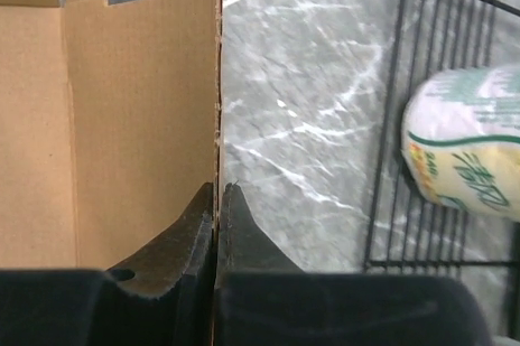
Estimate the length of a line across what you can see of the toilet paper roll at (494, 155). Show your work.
True size ≈ 9.0 cm
Endpoints: (494, 68), (494, 214)
Size in the image = 214 - 68 = 146 px
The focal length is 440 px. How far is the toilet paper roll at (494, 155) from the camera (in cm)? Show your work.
Depth = focal length * true size / size in the image = 440 * 9.0 / 146 = 27.1 cm
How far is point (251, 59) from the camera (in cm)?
26.6
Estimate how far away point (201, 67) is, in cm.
15.3
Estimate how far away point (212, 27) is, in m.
0.148
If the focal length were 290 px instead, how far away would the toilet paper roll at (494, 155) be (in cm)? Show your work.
Depth = focal length * true size / size in the image = 290 * 9.0 / 146 = 17.9 cm
